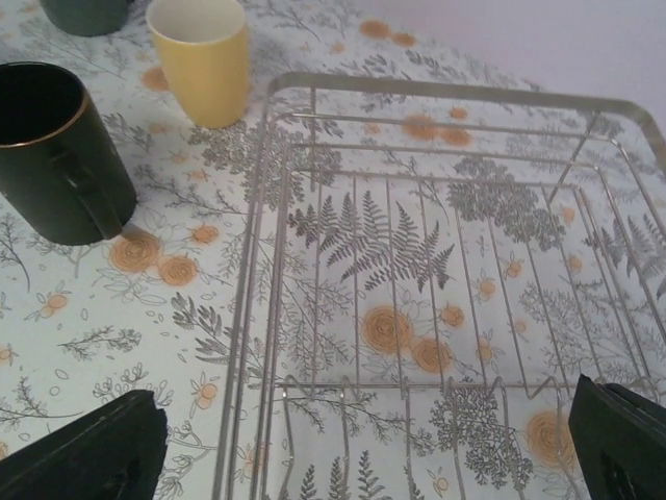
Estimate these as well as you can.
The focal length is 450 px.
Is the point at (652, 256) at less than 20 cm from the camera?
no
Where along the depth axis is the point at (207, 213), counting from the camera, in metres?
About 0.404 m from the camera.
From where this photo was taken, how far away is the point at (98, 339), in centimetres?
33.9 cm, roughly.
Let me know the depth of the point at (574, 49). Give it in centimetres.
48.3 cm, roughly.
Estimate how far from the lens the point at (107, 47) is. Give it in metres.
Around 0.517 m.
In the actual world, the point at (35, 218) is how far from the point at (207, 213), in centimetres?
My estimate is 12.4 cm.
